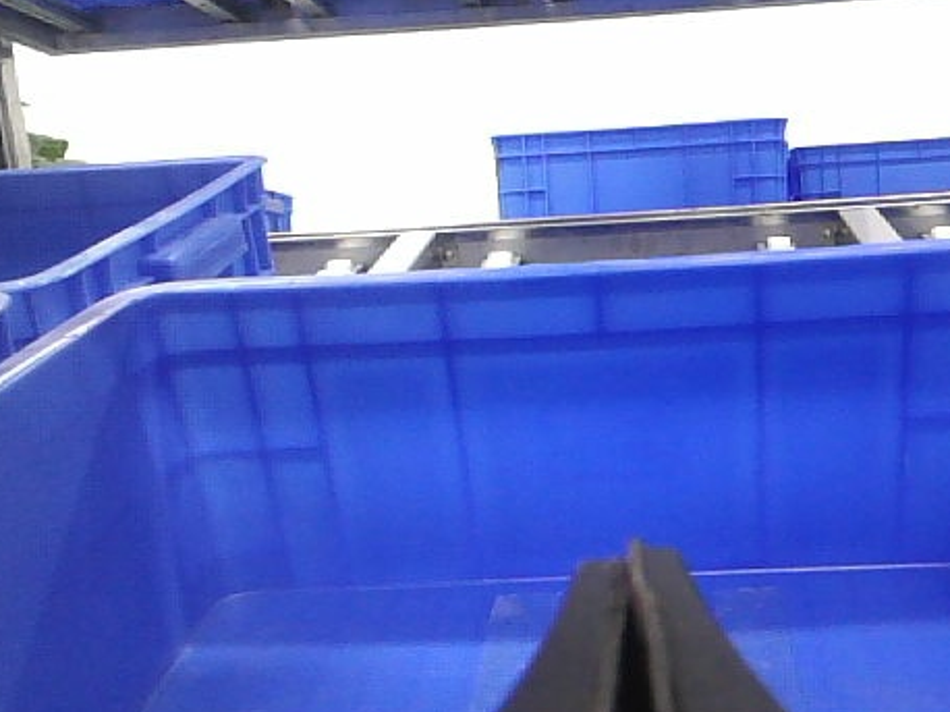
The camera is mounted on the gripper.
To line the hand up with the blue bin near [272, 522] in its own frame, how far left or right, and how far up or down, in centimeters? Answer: Left 16.8 cm, down 17.9 cm.
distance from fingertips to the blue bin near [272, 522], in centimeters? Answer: 41.4 cm.
